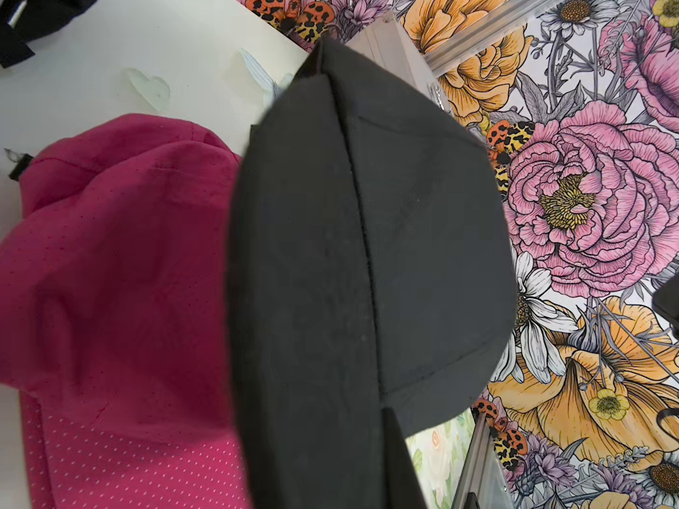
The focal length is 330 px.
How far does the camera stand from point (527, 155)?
2.077 ft

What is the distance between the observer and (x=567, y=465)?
2.108 ft

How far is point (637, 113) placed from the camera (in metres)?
0.530

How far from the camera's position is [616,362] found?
58.2cm

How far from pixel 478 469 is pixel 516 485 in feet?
0.663

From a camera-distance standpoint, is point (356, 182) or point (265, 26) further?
point (265, 26)

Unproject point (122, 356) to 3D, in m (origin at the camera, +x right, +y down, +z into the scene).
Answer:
(-0.104, 0.046, 0.175)

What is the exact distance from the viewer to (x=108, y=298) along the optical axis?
0.561 ft

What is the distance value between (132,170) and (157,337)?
82 millimetres

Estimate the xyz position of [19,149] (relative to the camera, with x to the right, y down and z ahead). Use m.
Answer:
(-0.182, -0.057, 0.208)

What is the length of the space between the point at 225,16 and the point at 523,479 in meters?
0.950

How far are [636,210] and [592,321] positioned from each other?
21.1 cm

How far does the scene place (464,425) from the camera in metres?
0.608

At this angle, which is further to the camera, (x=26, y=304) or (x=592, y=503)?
(x=592, y=503)

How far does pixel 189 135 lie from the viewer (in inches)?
8.56

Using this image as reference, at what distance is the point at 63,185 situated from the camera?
0.564ft

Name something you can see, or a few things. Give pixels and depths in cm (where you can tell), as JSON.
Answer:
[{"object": "hot pink cap", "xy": [119, 288], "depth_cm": 17.4}, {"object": "black baseball cap", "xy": [363, 273]}]

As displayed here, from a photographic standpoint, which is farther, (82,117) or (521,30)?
(521,30)
